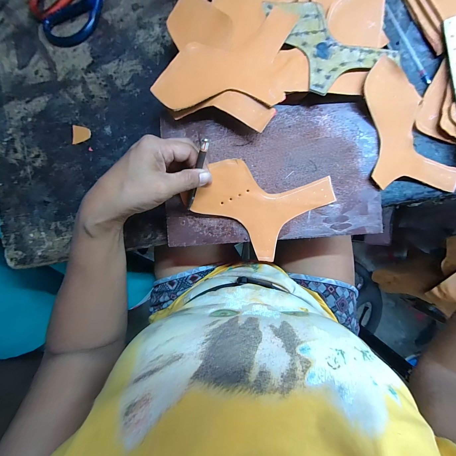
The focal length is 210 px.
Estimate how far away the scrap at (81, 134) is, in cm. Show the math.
Opposite edges: (75, 125), (75, 144)
True size parallel to the image plane ≈ 2.9 cm
Size in the image = 144 - 125 = 19 px
Depth = focal length × true size / size in the image = 210 × 2.9 / 19 = 32.1 cm
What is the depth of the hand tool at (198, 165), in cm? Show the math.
Opposite edges: (205, 138), (189, 209)
True size parallel to the image plane ≈ 8.4 cm
Size in the image = √((205 - 189)² + (209 - 138)²) = 73 px
Depth = focal length × true size / size in the image = 210 × 8.4 / 73 = 24.2 cm
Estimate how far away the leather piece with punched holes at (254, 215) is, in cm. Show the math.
Opposite edges: (190, 210), (335, 197)
True size parallel to the image plane ≈ 18.3 cm
Size in the image = √((335 - 190)² + (210 - 197)²) = 146 px
Depth = focal length × true size / size in the image = 210 × 18.3 / 146 = 26.3 cm
